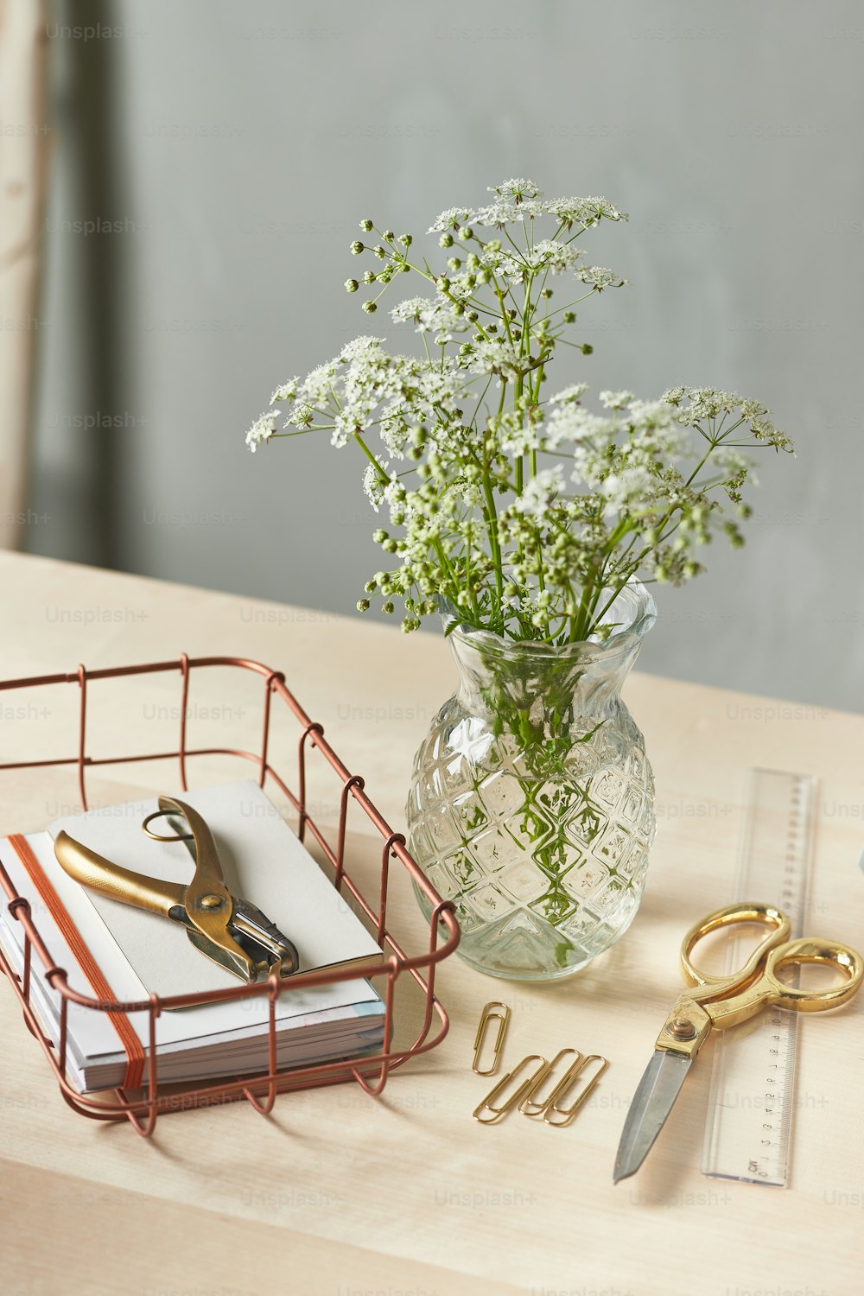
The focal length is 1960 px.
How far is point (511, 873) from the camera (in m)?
0.83
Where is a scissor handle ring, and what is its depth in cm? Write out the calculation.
Position in the image: (731, 920)
Opposite edges: (682, 967), (785, 915)
Size in pixels = √((785 - 682)² + (967 - 915)²) = 115 px
Physical size ≈ 5.3 cm
Distance = focal length · physical size / size in pixels = 1960 · 5.3 / 115 = 90.3 cm
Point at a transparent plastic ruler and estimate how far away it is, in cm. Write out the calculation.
Position in the image: (772, 1031)
Opposite edges: (745, 1178), (784, 774)
Size in pixels = √((784 - 745)² + (1178 - 774)²) = 406 px
Physical size ≈ 17.5 cm
Distance = focal length · physical size / size in pixels = 1960 · 17.5 / 406 = 84.5 cm
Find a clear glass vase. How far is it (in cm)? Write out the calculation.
Position in the image: (539, 796)
Opposite edges: (519, 979), (632, 582)
Size in pixels = √((632 - 519)² + (979 - 582)²) = 413 px
Physical size ≈ 17.6 cm
Distance = focal length · physical size / size in pixels = 1960 · 17.6 / 413 = 83.5 cm
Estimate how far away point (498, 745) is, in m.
0.83
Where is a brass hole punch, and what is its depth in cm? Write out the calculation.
Position in the image: (194, 899)
Opposite edges: (60, 832), (298, 967)
Size in pixels = √((298 - 60)² + (967 - 832)²) = 274 px
Physical size ≈ 11.5 cm
Distance = focal length · physical size / size in pixels = 1960 · 11.5 / 274 = 82.3 cm
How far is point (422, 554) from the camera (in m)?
0.77
